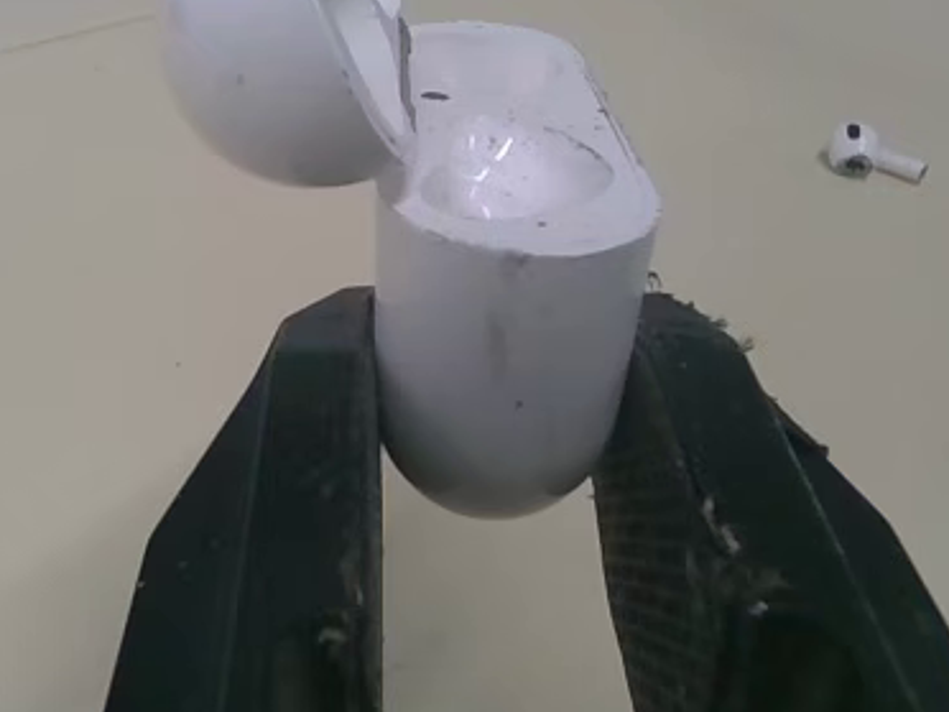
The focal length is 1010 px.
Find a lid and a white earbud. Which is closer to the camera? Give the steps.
Lid: pixel (284, 31), depth ~ 6.5 cm
White earbud: pixel (855, 149), depth ~ 29.8 cm
Depths: 6.5 < 29.8
Closer: lid
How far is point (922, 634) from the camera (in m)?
0.06
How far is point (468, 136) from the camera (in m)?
0.07
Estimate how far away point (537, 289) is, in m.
0.07
